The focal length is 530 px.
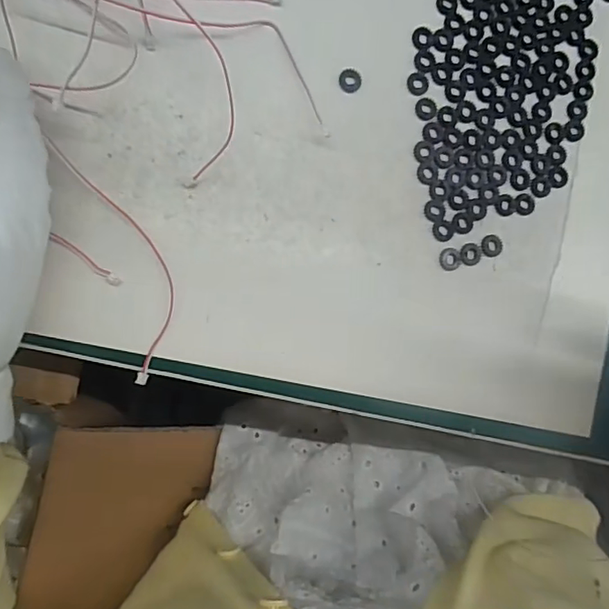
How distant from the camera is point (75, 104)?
22.3 centimetres

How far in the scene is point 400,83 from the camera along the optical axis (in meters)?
0.252

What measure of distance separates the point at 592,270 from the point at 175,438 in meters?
0.265

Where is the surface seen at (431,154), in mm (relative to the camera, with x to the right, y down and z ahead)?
(61, -72, 254)

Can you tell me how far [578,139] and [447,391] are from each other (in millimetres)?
143

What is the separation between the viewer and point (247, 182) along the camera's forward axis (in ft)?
0.788

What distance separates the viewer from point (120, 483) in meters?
0.319

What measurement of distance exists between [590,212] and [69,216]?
0.248 m

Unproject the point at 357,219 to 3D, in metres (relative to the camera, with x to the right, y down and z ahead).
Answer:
(0.025, -0.040, 0.248)

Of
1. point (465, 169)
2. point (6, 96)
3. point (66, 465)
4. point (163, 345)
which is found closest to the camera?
point (6, 96)

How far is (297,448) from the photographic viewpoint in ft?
1.265

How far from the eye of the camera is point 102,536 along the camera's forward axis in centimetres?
31.2

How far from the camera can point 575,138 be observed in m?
0.267

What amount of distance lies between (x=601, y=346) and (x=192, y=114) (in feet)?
0.753

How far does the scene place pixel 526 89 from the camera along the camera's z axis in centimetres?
26.2

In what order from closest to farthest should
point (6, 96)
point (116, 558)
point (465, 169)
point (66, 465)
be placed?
1. point (6, 96)
2. point (465, 169)
3. point (66, 465)
4. point (116, 558)

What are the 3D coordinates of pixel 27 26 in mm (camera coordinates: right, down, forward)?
(-116, -116, 222)

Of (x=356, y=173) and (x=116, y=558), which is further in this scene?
(x=116, y=558)

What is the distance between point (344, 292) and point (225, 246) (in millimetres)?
58

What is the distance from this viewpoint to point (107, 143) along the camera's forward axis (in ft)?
0.748

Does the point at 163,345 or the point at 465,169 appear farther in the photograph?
the point at 465,169

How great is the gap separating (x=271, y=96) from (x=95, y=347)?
0.448ft

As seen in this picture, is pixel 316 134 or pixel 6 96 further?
pixel 316 134
